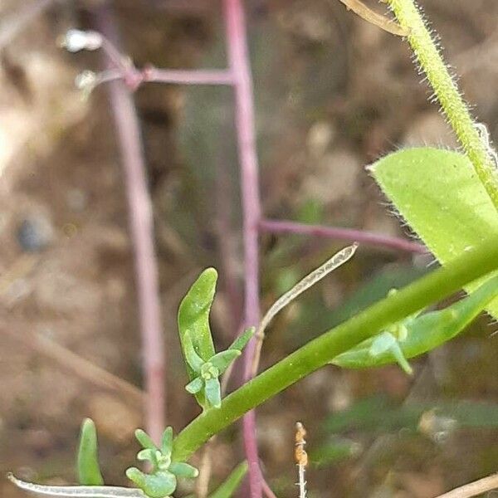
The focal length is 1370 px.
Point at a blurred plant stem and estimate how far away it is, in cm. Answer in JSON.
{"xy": [139, 237], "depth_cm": 19.9}
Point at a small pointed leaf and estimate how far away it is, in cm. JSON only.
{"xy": [198, 317], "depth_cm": 13.6}
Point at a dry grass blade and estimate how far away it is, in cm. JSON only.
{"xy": [299, 291], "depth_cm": 13.8}
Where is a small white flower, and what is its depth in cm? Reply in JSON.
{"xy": [81, 40], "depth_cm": 18.3}
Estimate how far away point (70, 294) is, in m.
0.210
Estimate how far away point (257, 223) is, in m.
0.177
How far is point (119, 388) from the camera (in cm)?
20.5
